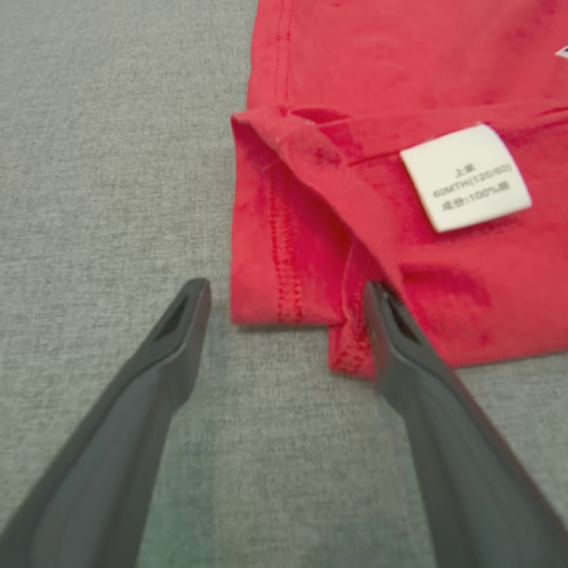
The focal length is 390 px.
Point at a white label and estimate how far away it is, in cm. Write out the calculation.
Pixel: (460, 166)
Endpoints: (419, 195), (514, 161)
Span in the image = sqrt((514 - 419)^2 + (195 - 161)^2) = 101 px
Real span ≈ 2.6 cm
Depth = focal length * real span / span in the image = 390 * 2.6 / 101 = 10.0 cm
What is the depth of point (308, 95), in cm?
15.3
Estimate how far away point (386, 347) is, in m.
0.08
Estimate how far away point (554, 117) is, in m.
0.12
